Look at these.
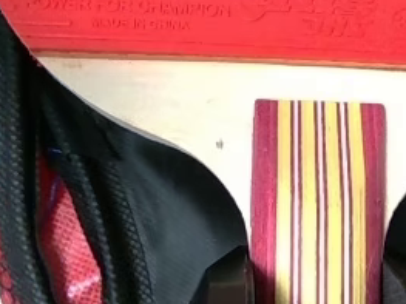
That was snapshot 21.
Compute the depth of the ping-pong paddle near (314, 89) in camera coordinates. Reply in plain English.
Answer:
Somewhere near 12.9 cm.
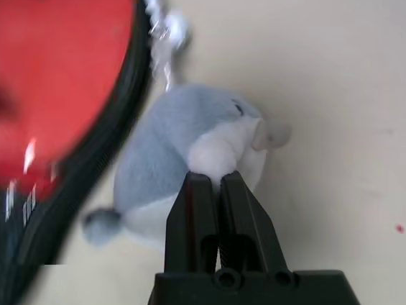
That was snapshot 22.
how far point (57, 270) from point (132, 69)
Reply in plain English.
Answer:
About 15.5 cm, straight-line.
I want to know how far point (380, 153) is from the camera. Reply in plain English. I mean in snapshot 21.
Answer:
Roughly 12.0 cm from the viewpoint.
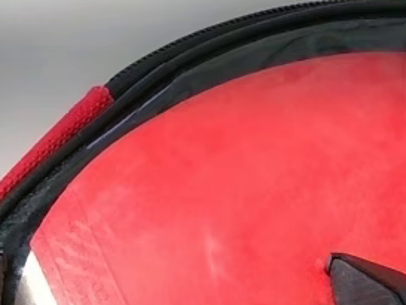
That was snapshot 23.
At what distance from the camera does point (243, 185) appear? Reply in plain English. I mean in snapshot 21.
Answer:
It's roughly 12.7 cm from the lens.
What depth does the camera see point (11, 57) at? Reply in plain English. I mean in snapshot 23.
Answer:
Depth: 13.8 cm.
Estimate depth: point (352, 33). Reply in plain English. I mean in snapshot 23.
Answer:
Depth: 14.2 cm.
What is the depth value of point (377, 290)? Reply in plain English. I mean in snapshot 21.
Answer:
Close to 11.5 cm.
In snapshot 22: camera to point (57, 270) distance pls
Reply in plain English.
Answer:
It's about 20.3 cm away.
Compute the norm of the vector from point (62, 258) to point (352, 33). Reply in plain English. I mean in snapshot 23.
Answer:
They're about 8.3 cm apart.
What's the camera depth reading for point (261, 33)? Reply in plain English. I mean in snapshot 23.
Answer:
I'd say 13.9 cm.
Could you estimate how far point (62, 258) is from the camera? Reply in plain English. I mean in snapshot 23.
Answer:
Somewhere near 11.5 cm.
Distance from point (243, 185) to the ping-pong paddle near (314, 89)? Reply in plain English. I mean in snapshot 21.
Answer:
That's roughly 2.6 cm.
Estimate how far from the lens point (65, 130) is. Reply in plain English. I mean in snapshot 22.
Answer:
Roughly 19.7 cm from the viewpoint.
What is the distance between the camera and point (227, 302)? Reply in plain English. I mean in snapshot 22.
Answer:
It's 5.7 cm away.
